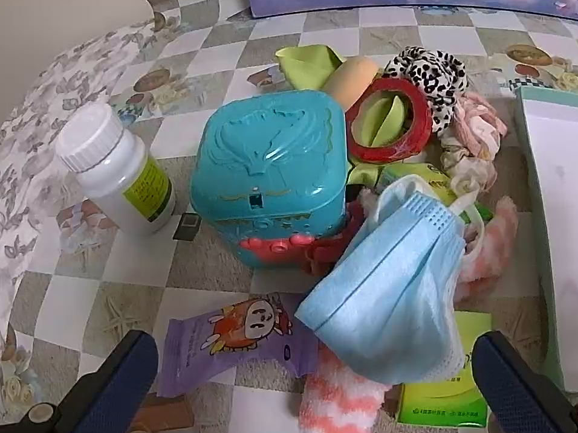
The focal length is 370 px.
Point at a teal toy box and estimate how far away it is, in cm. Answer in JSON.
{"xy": [269, 179], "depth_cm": 17.3}
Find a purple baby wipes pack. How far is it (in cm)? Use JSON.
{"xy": [255, 329], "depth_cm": 18.9}
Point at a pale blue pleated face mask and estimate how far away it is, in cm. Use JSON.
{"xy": [379, 310], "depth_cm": 14.6}
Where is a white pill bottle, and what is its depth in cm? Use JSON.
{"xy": [118, 174], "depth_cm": 22.6}
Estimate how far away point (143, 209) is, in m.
0.255
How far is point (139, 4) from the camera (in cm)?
50.5
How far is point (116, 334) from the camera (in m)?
0.239
